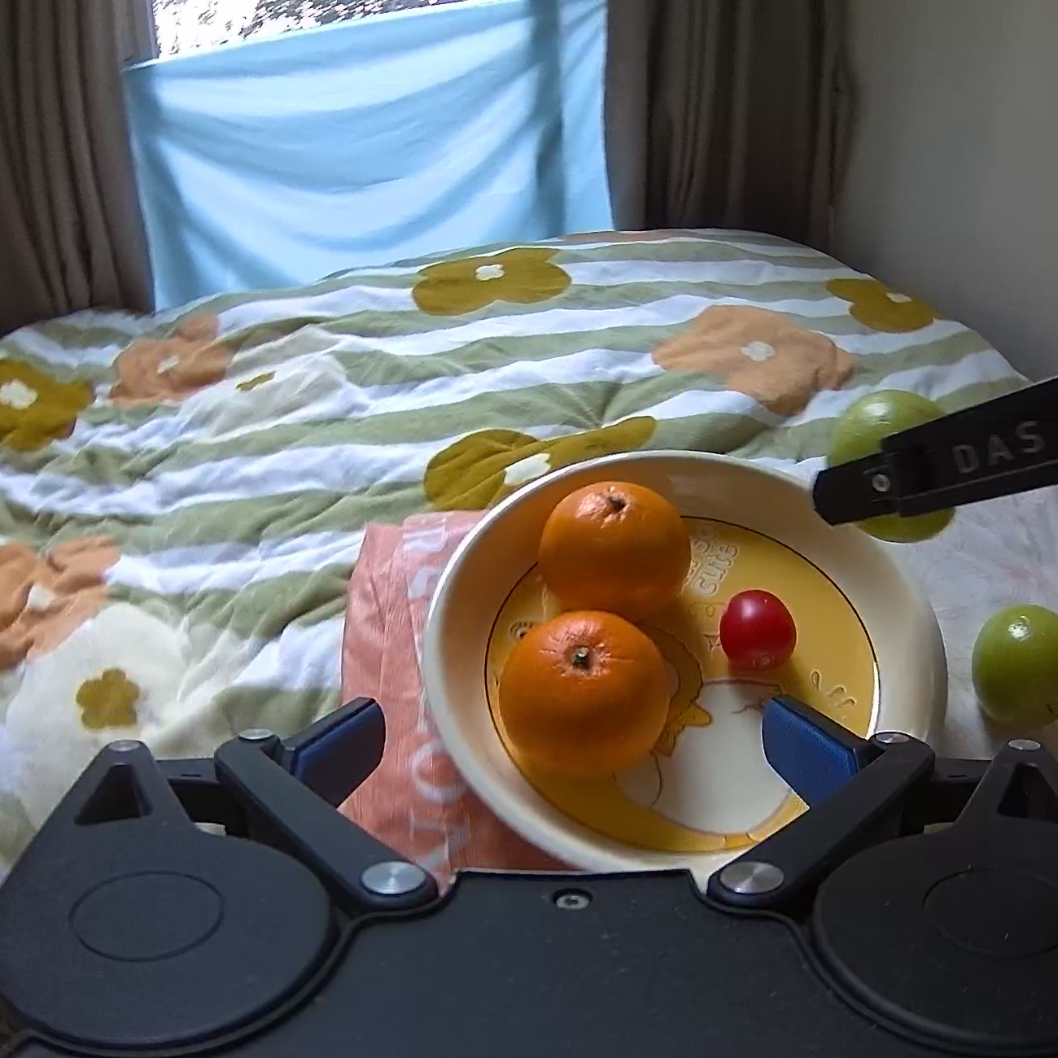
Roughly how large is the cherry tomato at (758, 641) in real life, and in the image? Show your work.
Physical size ≈ 3.1 cm
Opposite edges: (758, 590), (758, 670)
Size in pixels = 670 − 590 = 80 px
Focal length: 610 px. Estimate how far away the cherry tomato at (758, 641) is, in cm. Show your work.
Depth = focal length × physical size / size in pixels = 610 × 3.1 / 80 = 23.6 cm
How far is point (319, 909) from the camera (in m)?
0.05
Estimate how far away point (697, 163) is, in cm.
117.9
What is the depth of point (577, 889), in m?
0.06
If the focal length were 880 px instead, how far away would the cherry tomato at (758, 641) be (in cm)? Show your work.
Depth = focal length × physical size / size in pixels = 880 × 3.1 / 80 = 34.1 cm
